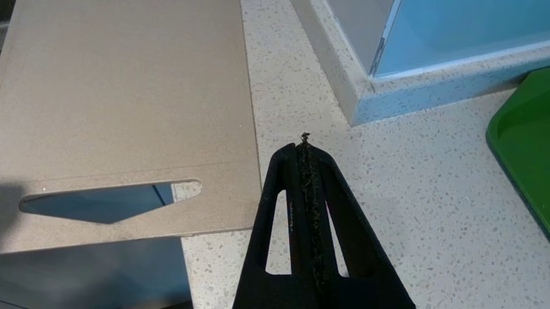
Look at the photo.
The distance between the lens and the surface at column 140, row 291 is 79.5cm.
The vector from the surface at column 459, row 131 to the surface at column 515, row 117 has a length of 5.3cm.
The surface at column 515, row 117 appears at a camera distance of 36.9cm.
